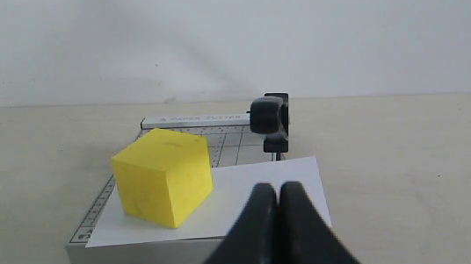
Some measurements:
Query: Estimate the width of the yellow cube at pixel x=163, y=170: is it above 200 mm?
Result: no
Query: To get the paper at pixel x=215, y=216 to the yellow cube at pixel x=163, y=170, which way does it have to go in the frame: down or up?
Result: up
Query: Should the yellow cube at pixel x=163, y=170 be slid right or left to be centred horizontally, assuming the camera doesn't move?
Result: right
